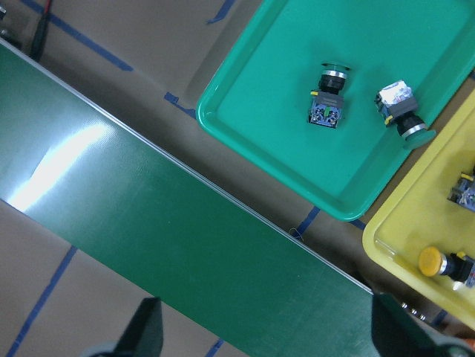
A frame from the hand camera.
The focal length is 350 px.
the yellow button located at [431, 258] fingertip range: 38 cm
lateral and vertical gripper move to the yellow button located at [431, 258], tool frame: 24 cm right, 8 cm down
